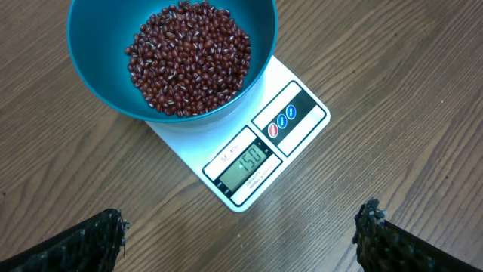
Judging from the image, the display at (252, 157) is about 5.1 cm long.
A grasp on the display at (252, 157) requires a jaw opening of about 2.1 cm.
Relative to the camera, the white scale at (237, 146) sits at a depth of 25.8 cm.
